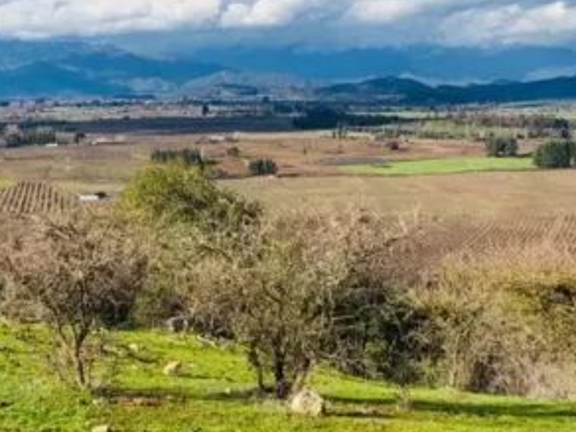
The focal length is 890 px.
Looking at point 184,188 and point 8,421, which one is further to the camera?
point 184,188

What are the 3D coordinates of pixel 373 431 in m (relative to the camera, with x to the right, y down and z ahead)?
(1.82, 4.67, 19.43)

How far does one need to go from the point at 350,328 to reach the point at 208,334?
773 inches

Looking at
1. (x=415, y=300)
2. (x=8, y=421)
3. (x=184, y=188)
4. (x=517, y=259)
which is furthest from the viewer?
(x=184, y=188)

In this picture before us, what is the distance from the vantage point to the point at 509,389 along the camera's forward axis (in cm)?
4496

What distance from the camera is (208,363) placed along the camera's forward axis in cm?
3074

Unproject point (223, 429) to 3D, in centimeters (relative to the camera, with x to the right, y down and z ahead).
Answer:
(-136, 447, 1842)

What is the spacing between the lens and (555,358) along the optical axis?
136 ft

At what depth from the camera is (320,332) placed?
2146cm

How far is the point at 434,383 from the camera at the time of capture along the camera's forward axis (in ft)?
141

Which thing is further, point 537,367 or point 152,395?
point 537,367

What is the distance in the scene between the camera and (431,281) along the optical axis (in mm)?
53947

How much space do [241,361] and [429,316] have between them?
13.1 metres

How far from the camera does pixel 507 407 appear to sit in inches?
1069

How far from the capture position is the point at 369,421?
20.8 metres

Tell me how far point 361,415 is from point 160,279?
16807mm

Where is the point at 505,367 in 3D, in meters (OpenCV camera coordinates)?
(10.60, 7.55, 45.23)

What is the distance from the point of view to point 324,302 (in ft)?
69.9

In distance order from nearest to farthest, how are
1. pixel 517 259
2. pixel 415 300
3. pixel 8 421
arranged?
1. pixel 8 421
2. pixel 415 300
3. pixel 517 259

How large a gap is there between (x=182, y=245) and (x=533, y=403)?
43.2 ft

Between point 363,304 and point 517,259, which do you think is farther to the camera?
point 517,259

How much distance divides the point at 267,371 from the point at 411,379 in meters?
15.6

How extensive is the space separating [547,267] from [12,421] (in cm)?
3136
